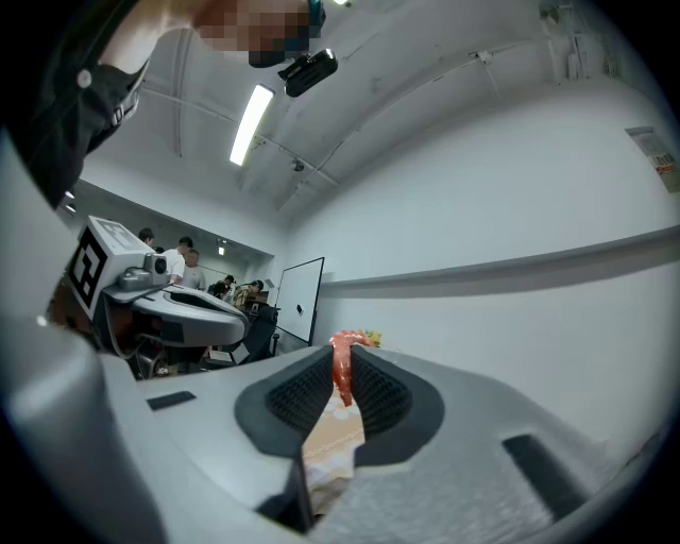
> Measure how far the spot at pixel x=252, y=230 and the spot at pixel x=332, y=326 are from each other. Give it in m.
Estimated: 2.623 metres.
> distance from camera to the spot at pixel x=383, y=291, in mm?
I'd estimate 1387 millimetres.
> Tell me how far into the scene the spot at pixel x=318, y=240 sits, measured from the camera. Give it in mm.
That's 2303 millimetres.
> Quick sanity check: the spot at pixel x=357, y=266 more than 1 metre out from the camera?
Yes
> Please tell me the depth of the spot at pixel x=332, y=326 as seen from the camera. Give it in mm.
It's about 1765 millimetres away.
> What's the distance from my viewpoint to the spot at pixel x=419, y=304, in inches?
Its depth is about 43.3 inches.
